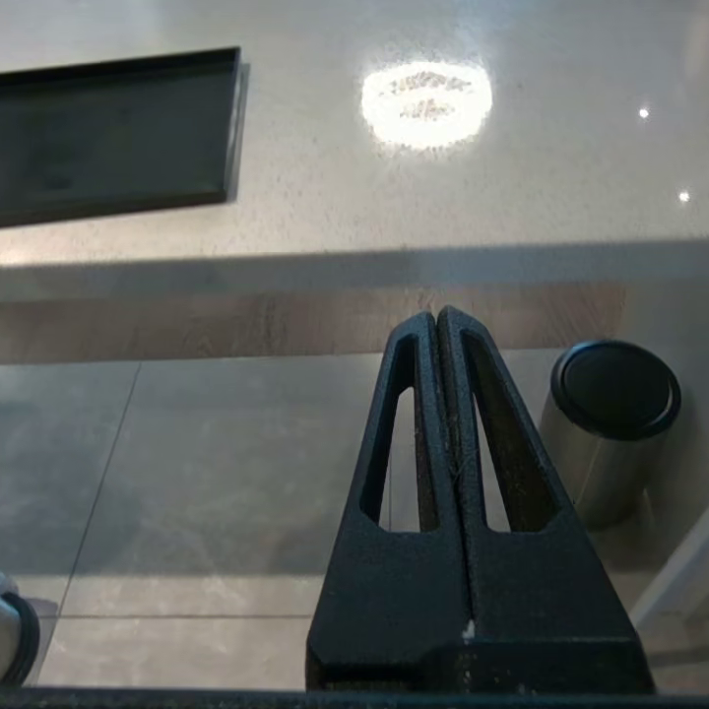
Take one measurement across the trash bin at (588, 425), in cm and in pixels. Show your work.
True size: about 18.5 cm
Endpoints: (545, 406), (656, 455)
Apparent size = sqrt((656 - 545)^2 + (455 - 406)^2) = 121 px
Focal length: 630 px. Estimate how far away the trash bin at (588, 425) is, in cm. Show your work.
Depth = focal length * true size / apparent size = 630 * 18.5 / 121 = 96.3 cm
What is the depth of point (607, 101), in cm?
56.2
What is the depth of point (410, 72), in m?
0.614
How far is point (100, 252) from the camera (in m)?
0.469
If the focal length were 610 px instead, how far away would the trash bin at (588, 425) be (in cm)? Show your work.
Depth = focal length * true size / apparent size = 610 * 18.5 / 121 = 93.3 cm
